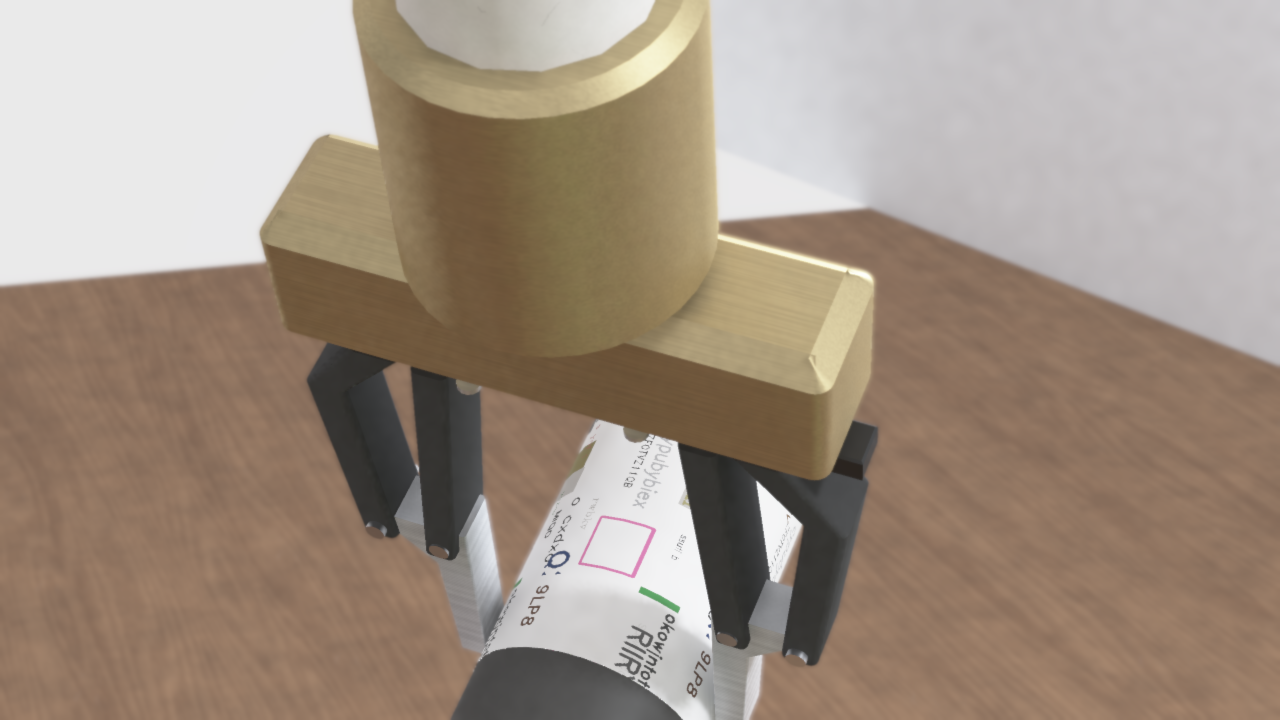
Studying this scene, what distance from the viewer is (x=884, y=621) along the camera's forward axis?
10.080ft

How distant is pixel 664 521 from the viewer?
56.0 centimetres

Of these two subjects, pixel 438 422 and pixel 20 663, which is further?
pixel 20 663

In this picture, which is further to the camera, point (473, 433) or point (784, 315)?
point (473, 433)

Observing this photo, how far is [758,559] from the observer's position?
0.515 metres

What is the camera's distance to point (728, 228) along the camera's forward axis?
4567 mm

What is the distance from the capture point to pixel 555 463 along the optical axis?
3.515 metres

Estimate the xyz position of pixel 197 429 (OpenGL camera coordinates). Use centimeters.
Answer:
(-63.2, -9.9, -360.2)

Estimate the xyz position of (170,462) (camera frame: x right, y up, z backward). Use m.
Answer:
(-0.649, -0.142, -3.486)

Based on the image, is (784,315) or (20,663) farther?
(20,663)

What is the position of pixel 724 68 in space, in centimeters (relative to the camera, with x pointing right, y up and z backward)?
(16.8, 57.8, -500.0)

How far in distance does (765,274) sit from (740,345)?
15 millimetres

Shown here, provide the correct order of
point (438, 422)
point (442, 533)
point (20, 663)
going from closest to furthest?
1. point (438, 422)
2. point (442, 533)
3. point (20, 663)

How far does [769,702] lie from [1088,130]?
1.655m

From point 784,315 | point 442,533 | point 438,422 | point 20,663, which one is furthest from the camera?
point 20,663

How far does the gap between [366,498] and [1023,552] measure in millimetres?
2803

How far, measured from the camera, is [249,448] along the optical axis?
139.37 inches

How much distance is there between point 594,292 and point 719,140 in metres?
4.662

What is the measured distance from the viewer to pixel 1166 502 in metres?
3.437

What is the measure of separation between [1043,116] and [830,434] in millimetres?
3920

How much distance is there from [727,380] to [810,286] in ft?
0.073

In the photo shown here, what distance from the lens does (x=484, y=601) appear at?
560 millimetres

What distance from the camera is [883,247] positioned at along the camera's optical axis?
4.482 metres
